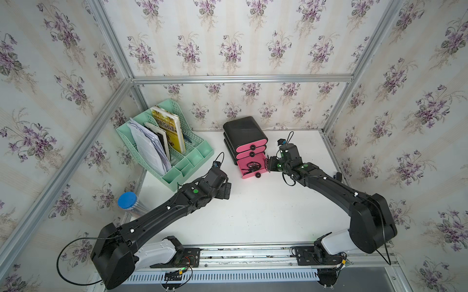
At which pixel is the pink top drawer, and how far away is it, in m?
(242, 148), 0.930 m
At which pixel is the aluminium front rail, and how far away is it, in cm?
(266, 267), 73.2 cm
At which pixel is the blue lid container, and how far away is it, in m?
(131, 203), 0.702 m
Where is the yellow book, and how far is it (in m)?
(171, 122), 0.922 m
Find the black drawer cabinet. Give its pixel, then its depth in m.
(238, 132), 0.997 m
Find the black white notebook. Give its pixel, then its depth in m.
(161, 134), 0.921 m
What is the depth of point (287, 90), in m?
1.060
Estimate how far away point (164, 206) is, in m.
0.493
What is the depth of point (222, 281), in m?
0.708
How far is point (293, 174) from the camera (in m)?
0.634
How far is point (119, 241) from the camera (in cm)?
44.8
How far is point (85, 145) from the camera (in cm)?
64.6
